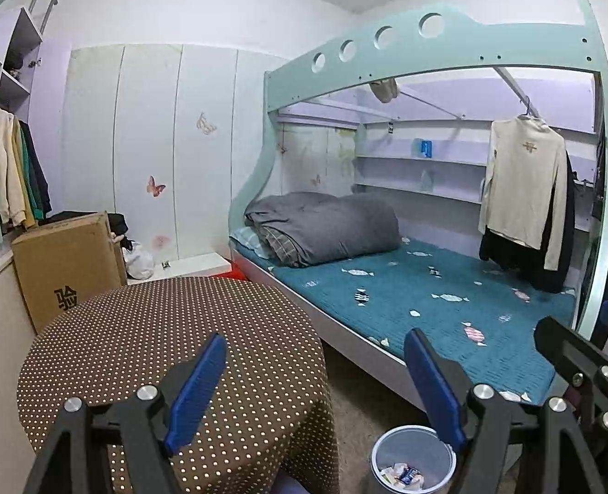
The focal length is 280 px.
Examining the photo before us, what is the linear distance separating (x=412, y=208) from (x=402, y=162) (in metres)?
0.363

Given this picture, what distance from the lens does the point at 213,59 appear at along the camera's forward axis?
1536 mm

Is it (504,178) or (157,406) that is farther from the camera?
(504,178)

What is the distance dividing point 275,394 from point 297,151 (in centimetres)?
197.9

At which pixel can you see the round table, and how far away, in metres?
(150, 334), 0.430 metres

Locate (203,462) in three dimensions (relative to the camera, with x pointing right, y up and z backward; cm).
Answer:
(-10.5, -21.7, -21.2)

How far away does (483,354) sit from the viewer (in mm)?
723

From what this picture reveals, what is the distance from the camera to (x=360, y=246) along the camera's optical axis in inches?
65.33

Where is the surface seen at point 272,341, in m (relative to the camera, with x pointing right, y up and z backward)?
(-0.050, -0.150, -0.431)

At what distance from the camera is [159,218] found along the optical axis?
5.369ft

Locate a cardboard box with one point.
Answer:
(68, 266)

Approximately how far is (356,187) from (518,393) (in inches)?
85.47

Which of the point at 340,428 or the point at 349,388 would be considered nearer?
the point at 340,428

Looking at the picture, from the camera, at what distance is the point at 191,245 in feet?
5.907

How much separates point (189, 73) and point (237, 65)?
34.8 cm

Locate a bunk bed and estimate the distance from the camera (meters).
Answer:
[426,303], 1.109 meters

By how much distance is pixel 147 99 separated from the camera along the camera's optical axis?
1.390 meters

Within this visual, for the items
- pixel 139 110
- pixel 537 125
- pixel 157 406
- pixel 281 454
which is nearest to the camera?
pixel 157 406

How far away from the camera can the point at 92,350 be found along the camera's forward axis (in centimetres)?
36.1

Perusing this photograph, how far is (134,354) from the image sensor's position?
37.1 centimetres
